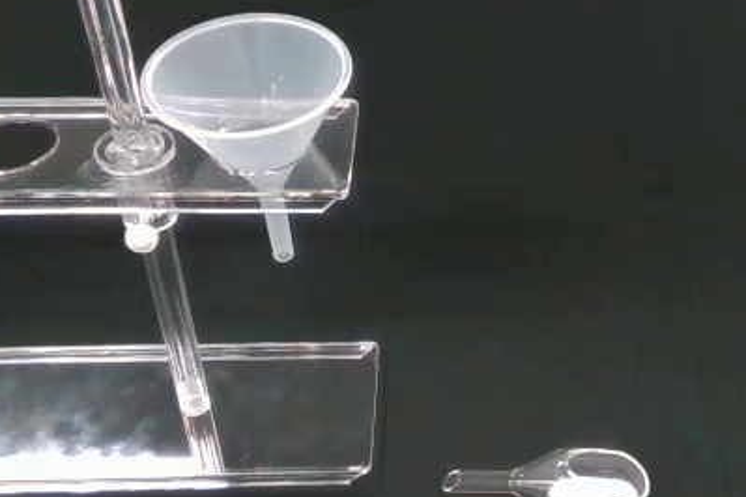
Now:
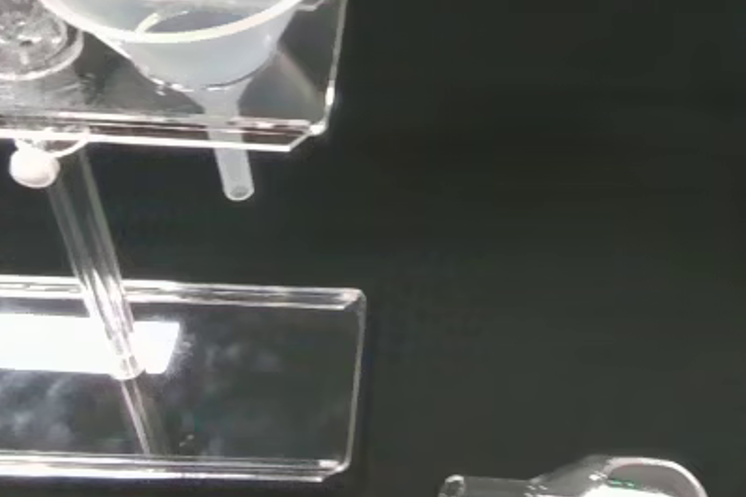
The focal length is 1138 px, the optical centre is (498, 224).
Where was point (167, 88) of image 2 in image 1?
[235, 175]
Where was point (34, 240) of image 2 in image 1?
[117, 317]
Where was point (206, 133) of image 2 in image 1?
[260, 203]
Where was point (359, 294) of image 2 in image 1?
[374, 345]
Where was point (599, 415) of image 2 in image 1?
[565, 427]
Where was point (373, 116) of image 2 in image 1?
[380, 212]
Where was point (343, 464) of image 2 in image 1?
[366, 468]
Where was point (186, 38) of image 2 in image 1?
[251, 136]
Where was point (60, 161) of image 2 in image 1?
[159, 235]
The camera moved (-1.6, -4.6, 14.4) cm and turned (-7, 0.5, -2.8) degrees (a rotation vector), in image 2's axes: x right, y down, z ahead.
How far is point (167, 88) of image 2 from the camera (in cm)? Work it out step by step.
Same point in image 1: (235, 175)
Lens distortion: small
With the camera's turn undone = (235, 175) rotated by (7, -0.5, 2.8) degrees = (227, 21)
Disparity in y = 21 - 88 = -67 px
Pixels from centre = 21 - 224 = -203 px
Depth = (focal length × move down - pixels from centre × move ahead) / disparity = (1138 × (-4.6) - (-203) × 14.4) / (-67) = (-5234.8 - (-2923.2)) / (-67) = -2311.6 / (-67) = 34.5 cm
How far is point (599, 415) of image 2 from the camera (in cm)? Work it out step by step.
Same point in image 1: (565, 427)
Lens distortion: small
With the camera's turn undone = (565, 427) rotated by (7, -0.5, 2.8) degrees = (548, 289)
Disparity in y = 289 - 415 = -126 px
Pixels from centre = 289 - 224 = 65 px
Depth = (focal length × move down - pixels from centre × move ahead) / disparity = (1138 × (-4.6) - 65 × 14.4) / (-126) = (-5234.8 - 936) / (-126) = -6170.8 / (-126) = 49.0 cm
